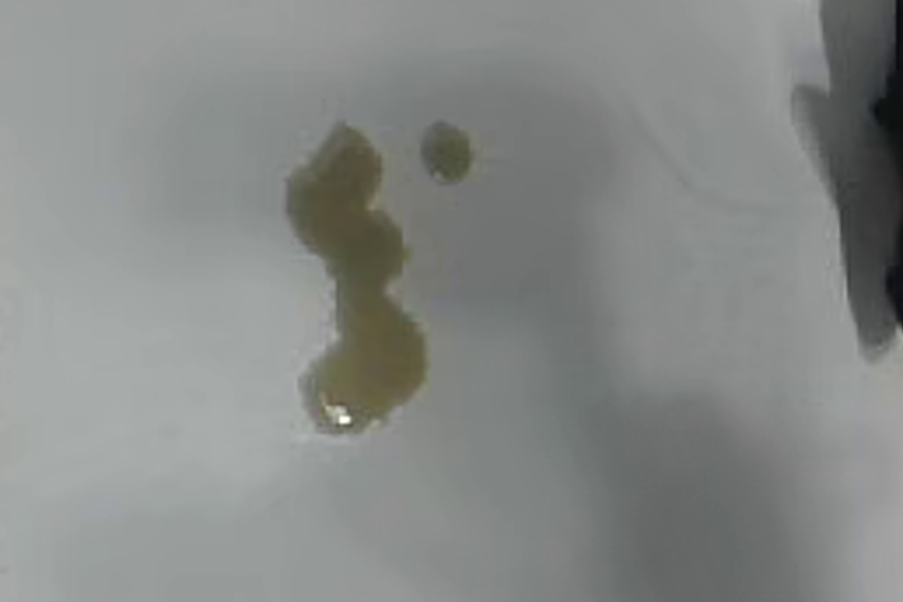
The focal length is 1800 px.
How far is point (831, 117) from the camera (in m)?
0.408
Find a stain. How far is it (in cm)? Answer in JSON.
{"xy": [365, 379], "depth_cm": 39.8}
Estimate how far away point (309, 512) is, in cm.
39.2
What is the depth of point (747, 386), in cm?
41.1
